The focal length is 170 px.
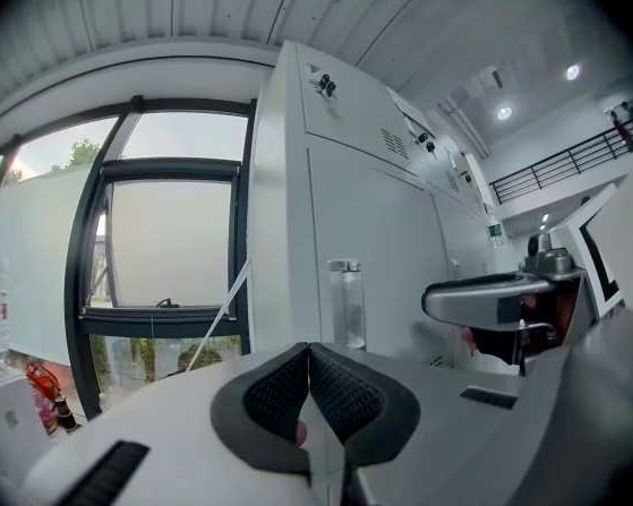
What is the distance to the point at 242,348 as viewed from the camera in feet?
2.234

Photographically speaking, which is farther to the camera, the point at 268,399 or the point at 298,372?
the point at 298,372

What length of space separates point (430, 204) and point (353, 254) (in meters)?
0.247

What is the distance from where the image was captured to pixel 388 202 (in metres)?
0.243

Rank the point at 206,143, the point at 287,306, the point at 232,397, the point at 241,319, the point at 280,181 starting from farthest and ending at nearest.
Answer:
1. the point at 206,143
2. the point at 241,319
3. the point at 280,181
4. the point at 287,306
5. the point at 232,397

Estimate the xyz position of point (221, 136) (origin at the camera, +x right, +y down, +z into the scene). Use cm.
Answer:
(-62.2, -79.4, 92.6)

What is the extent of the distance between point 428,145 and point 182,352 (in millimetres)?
1314

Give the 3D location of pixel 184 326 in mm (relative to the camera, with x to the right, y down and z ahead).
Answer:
(-593, 330, 603)

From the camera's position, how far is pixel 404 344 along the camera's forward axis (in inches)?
7.87

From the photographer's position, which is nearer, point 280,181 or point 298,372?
point 298,372

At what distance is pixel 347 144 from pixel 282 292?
23.1cm

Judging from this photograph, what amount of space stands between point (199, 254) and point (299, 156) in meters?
0.874

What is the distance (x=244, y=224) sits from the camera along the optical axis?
31.62 inches

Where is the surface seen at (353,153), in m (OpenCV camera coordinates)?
(0.057, -0.150, 0.236)

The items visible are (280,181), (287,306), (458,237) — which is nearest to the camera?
(287,306)

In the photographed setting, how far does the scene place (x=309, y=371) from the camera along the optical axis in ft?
0.312

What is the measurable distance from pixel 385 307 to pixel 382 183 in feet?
0.590

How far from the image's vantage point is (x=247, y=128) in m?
0.947

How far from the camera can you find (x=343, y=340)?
0.161 m

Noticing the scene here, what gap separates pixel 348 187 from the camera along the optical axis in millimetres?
212

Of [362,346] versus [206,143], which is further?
[206,143]

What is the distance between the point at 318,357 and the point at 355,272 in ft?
0.363

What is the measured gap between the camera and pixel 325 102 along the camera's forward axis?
245mm
